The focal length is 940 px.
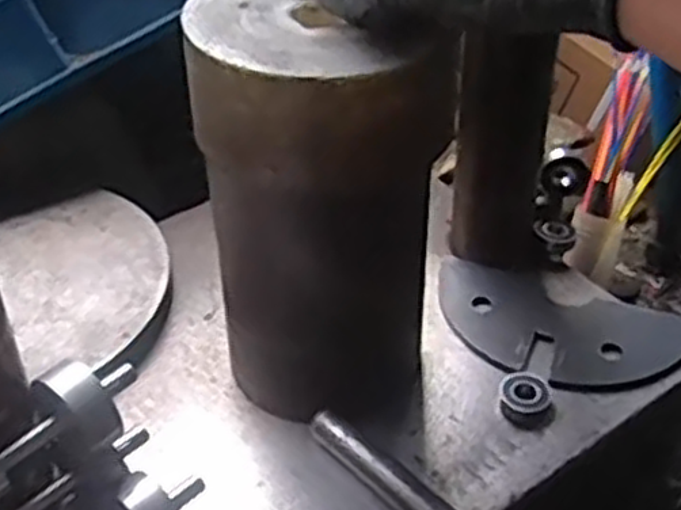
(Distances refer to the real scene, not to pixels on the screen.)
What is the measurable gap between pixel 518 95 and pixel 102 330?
0.33m

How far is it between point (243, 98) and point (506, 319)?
301mm

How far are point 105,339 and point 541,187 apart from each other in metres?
0.35

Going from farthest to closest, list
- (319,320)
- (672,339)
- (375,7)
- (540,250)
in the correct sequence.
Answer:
(540,250), (672,339), (319,320), (375,7)

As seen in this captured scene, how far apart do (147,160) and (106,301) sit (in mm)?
273

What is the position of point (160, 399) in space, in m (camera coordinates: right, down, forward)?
(-0.119, 0.096, 0.632)

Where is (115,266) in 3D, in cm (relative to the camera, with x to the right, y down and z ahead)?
(-16.6, 0.9, 70.4)

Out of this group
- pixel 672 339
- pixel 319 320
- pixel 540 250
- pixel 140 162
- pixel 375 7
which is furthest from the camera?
pixel 140 162

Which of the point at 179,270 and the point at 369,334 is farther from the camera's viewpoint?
the point at 179,270

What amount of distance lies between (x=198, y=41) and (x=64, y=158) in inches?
18.34

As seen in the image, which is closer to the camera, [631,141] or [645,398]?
[645,398]

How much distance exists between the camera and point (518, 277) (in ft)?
2.36

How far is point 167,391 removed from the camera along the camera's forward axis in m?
0.64

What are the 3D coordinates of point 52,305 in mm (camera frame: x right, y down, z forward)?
(-202, 36, 669)

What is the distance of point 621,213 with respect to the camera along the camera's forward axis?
0.79 meters

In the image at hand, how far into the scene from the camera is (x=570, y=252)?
764 mm

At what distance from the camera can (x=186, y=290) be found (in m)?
0.71

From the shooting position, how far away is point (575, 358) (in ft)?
2.13

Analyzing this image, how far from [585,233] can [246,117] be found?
0.40 m

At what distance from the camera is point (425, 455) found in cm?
58.9

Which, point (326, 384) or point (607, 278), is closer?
point (326, 384)

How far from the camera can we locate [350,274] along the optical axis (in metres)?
0.57

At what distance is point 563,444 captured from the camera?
592mm
